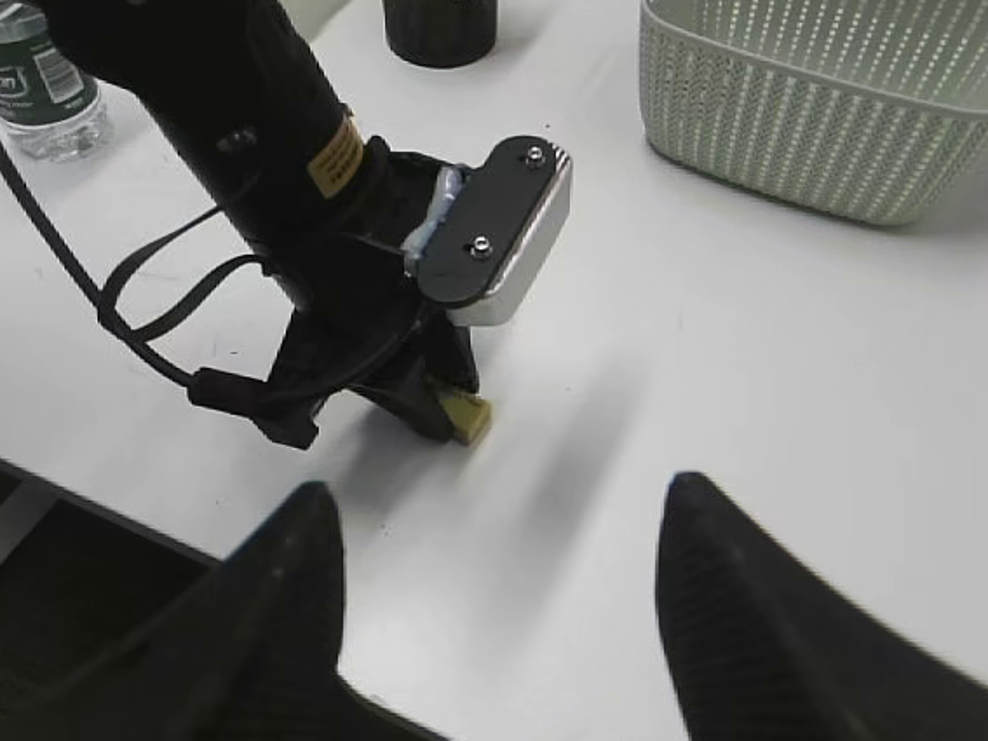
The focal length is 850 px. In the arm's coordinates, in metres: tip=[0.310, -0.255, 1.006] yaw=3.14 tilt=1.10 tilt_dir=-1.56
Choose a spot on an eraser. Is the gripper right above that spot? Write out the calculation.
Eraser: pixel (469, 419)
Spot straight below the gripper: below the picture
Gap right in the picture ~ -0.015 m
Gap up in the picture ~ 0.165 m
Picture right, in the arm's axes = (cos(yaw), sin(yaw)) = (cos(3.14), sin(3.14)) = (-1.000, 0.002)
Picture up, in the arm's axes = (-sin(yaw), cos(yaw)) = (-0.002, -1.000)
Move = gap right * picture right + gap up * picture up = -0.015 * (-1.000, 0.002) + 0.165 * (-0.002, -1.000) = (0.015, -0.165) m
Target = tip + move = (0.310, -0.255) + (0.015, -0.165) = (0.325, -0.420) m
Distance to move = sqrt(0.015**2 + (-0.165)**2) = 0.166 m
Lined up (within 0.02 m)? 0.166 >= 0.02, so no
